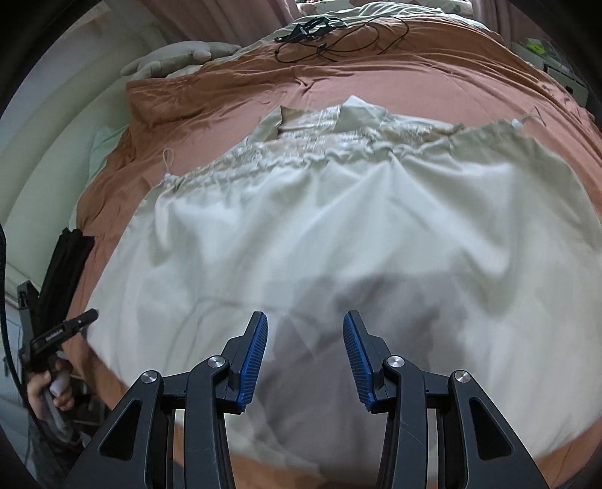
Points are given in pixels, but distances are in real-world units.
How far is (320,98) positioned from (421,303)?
0.389 meters

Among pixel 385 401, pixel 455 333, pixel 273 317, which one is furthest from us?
pixel 273 317

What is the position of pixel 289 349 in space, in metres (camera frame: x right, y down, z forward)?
(-0.009, 0.059, 0.144)

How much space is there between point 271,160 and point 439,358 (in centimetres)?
28.3

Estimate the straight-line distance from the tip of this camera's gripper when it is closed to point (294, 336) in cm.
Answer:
2.4

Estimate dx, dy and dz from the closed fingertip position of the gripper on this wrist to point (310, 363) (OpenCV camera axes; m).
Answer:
(0.003, 0.028, 0.005)

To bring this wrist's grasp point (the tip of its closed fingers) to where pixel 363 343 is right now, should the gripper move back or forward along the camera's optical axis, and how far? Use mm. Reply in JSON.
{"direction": "back", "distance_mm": 40}

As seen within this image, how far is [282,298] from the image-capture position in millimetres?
168

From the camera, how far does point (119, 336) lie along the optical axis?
222mm

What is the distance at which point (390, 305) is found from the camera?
13.6 centimetres

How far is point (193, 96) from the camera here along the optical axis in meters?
0.571

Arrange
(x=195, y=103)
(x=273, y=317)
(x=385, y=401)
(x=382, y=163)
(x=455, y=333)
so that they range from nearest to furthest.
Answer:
1. (x=385, y=401)
2. (x=455, y=333)
3. (x=273, y=317)
4. (x=382, y=163)
5. (x=195, y=103)

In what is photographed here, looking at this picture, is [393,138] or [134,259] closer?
[393,138]

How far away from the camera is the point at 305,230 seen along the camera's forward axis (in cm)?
20.7

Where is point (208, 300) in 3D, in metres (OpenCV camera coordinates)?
(-0.087, 0.037, 0.196)

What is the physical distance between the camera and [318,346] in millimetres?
138

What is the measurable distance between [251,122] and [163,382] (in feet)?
1.540

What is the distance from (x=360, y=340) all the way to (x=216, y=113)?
0.659 meters

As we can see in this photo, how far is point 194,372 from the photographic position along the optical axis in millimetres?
70

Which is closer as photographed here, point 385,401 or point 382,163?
point 385,401

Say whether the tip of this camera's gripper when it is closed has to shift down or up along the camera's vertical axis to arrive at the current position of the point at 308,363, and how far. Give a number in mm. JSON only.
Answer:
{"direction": "down", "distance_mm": 28}

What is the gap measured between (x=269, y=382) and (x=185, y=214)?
0.815 ft

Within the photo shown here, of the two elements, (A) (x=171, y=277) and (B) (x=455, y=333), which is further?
(A) (x=171, y=277)

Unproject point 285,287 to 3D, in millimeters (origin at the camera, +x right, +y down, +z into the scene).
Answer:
(-14, 21, 174)

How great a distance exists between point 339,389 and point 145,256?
0.980ft

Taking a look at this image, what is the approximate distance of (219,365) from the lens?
0.075m

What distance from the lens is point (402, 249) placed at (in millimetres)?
158
